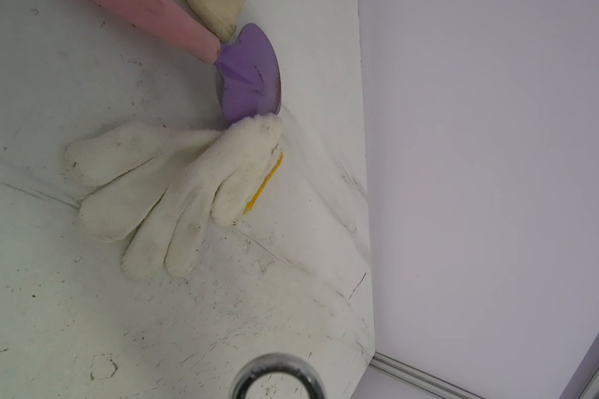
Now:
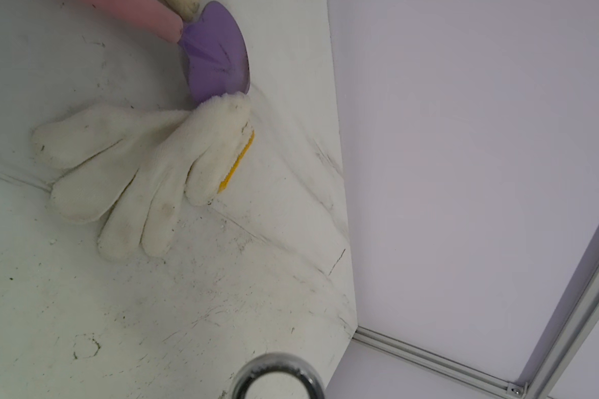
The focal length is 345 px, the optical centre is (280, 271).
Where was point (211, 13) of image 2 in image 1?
[248, 35]
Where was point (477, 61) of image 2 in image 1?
[514, 89]
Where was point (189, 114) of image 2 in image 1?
[220, 134]
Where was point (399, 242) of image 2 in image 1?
[423, 268]
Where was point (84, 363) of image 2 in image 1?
[100, 384]
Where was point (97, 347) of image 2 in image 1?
[114, 368]
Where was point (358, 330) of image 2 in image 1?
[376, 356]
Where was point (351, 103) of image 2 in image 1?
[379, 127]
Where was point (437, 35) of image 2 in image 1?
[472, 61]
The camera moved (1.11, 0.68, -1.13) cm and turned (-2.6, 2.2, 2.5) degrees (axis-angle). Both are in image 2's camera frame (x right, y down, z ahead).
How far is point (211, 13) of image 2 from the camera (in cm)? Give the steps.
In image 1: (248, 35)
Lens distortion: small, but non-square pixels can throw off triangulation
Depth by eye ≈ 25.8 cm
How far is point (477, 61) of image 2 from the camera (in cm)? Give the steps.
In image 1: (514, 89)
Lens distortion: small, but non-square pixels can throw off triangulation
Depth by eye ≈ 40.6 cm
